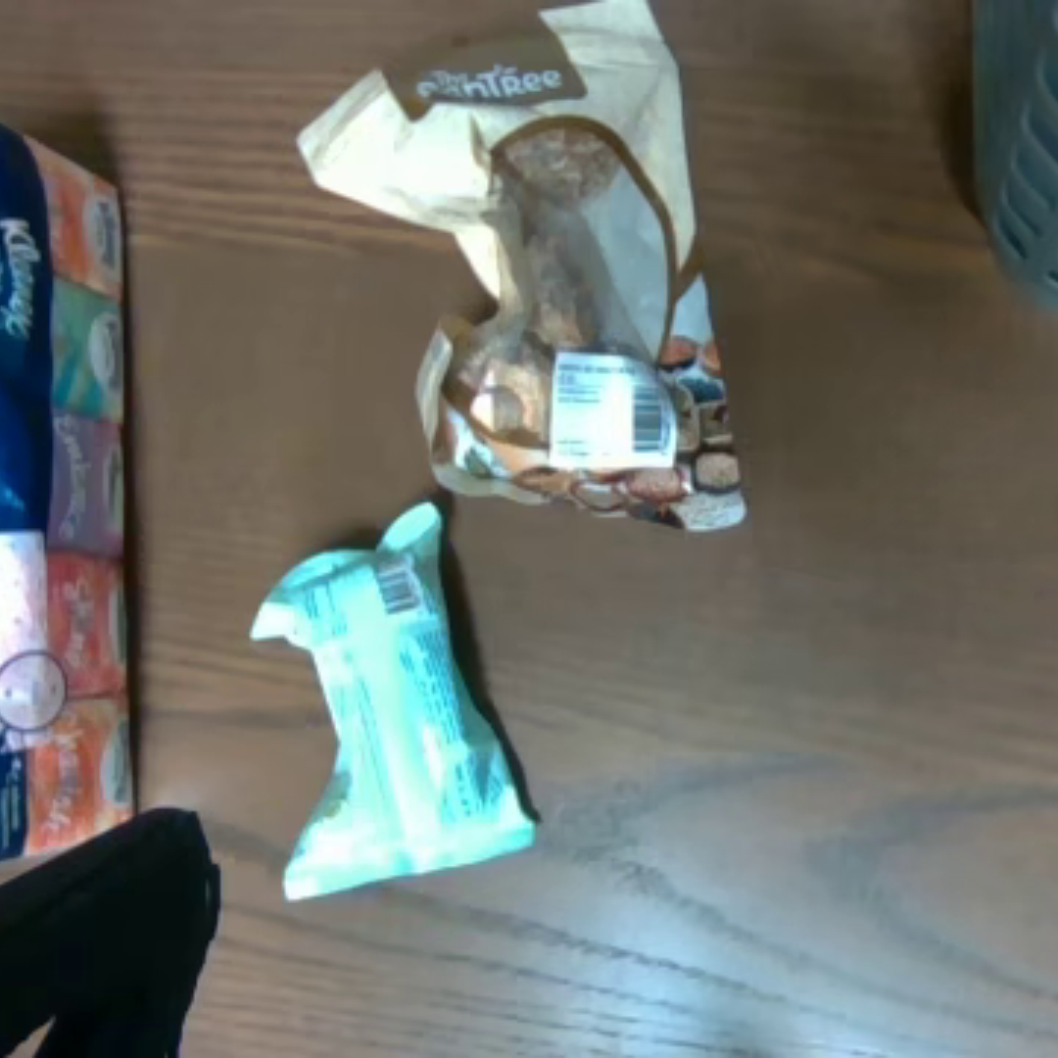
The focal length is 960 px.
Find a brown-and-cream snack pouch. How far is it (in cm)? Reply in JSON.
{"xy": [504, 142], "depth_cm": 33.4}
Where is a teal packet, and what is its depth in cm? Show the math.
Location: (418, 812)
Opposite edges: (319, 556), (413, 875)
Span in the image = sqrt((413 - 319)**2 + (875 - 556)**2) = 333 px
Physical span ~ 11.8 cm
Depth = focal length * physical span / span in the image = 960 * 11.8 / 333 = 34.0 cm
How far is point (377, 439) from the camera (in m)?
0.38
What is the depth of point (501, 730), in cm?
36.0
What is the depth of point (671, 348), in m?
0.36
